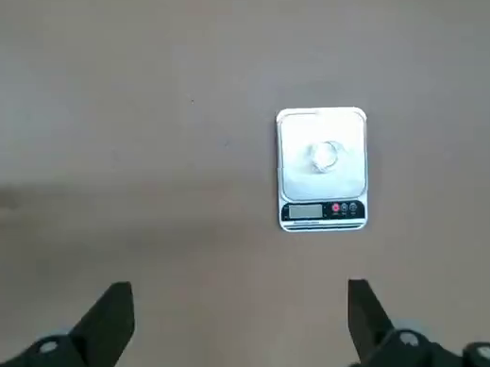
[request] In order to align with the white electronic scale at (322, 168), should the arm translate left or right?
[1] right [2] left
[reply] [1] right
[request] Along the gripper's pointing direction, would the white electronic scale at (322, 168) lie beyond a 90 cm advance?
[1] No [2] Yes
[reply] [1] No
